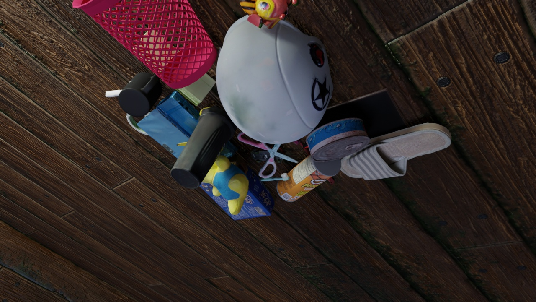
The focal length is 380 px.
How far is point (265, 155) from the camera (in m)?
0.99
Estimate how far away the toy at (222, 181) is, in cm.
100.7
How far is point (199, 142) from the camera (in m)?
0.86
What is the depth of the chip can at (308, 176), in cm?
97.3
